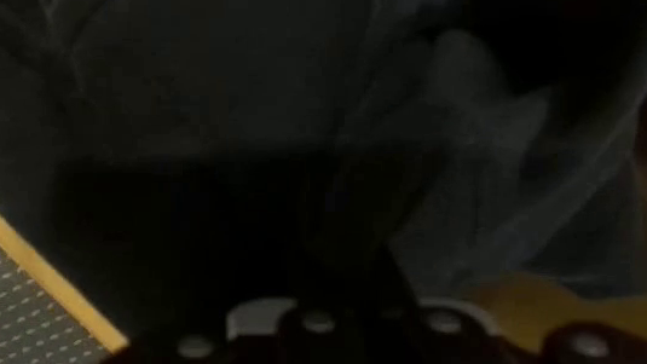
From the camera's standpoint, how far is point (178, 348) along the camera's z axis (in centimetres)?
11.8

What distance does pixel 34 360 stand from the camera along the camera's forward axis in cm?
131.1

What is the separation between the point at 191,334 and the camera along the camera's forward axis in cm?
12.1

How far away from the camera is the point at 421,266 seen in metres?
0.17

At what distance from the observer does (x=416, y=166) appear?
0.534 feet
